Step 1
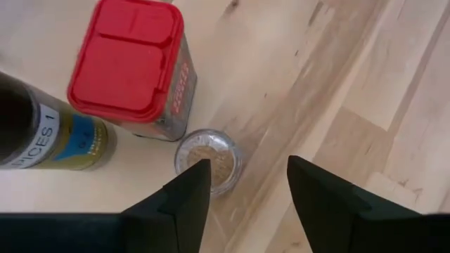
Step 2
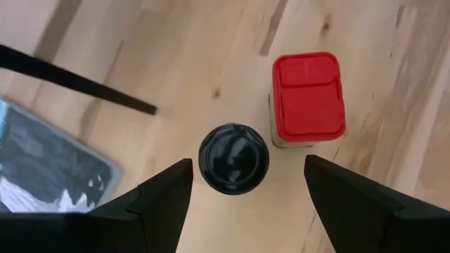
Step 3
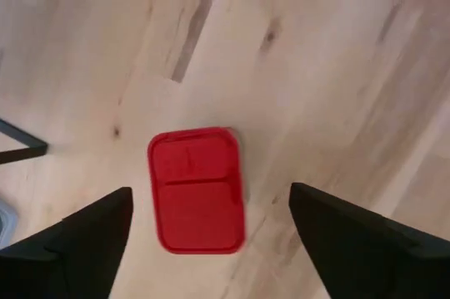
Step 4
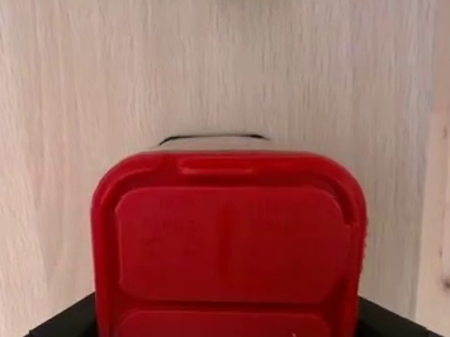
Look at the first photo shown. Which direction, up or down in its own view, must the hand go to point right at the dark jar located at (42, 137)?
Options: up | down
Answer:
up
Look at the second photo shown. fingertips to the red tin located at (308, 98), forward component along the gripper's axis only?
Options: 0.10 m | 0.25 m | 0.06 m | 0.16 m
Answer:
0.06 m
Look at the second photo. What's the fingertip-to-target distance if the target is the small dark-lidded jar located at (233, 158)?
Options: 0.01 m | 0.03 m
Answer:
0.03 m
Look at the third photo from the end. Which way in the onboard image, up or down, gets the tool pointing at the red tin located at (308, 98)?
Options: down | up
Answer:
up
